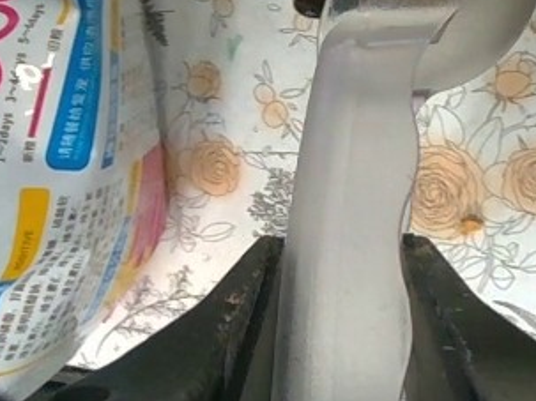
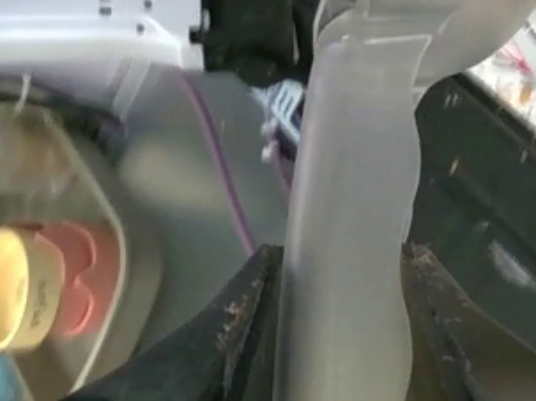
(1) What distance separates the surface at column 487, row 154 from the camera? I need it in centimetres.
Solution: 53.2 cm
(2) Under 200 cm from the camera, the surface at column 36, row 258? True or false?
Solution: true
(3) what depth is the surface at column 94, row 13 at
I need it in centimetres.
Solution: 54.1 cm
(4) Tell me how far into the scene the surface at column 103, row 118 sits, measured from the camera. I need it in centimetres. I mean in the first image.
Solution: 25.1 cm
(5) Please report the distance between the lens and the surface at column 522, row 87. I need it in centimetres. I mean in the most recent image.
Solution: 51.5 cm
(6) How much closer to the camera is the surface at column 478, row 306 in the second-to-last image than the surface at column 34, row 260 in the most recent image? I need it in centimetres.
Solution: 70.8 cm
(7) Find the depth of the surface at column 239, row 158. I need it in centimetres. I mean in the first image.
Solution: 34.5 cm
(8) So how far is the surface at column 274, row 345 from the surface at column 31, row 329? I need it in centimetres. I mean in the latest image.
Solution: 74.9 cm
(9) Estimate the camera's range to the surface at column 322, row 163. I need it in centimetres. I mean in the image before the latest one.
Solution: 13.4 cm
